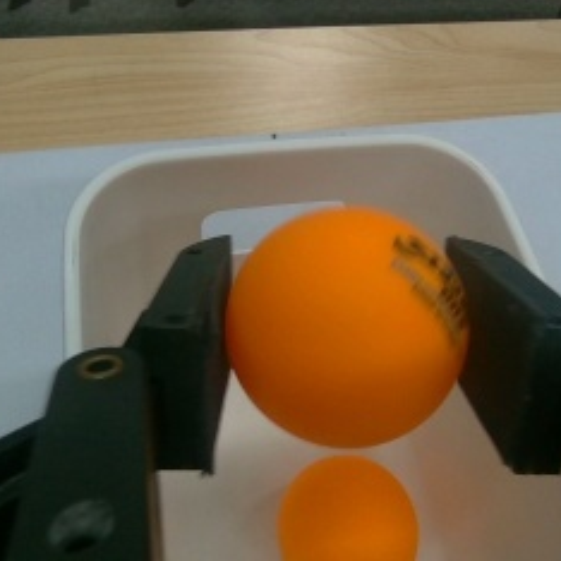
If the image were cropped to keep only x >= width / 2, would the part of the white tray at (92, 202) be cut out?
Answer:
yes
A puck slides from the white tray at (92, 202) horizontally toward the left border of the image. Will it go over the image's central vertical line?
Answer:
no
